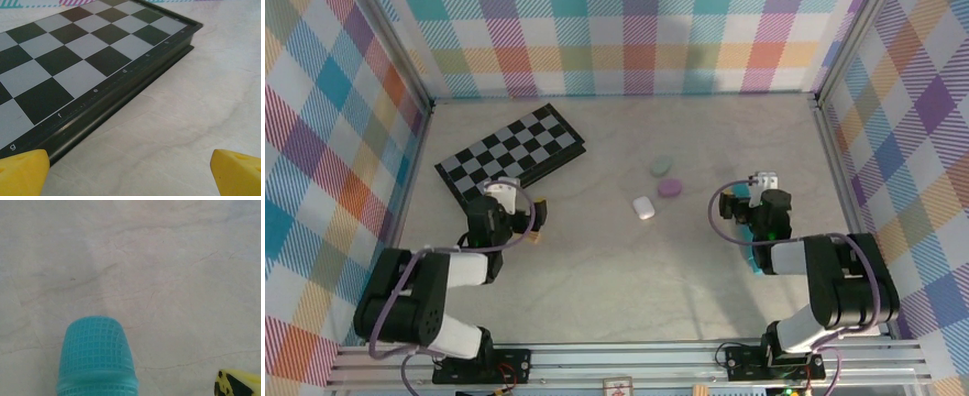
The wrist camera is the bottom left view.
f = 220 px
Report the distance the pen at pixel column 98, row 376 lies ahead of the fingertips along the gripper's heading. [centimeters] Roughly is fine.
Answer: 1 cm.
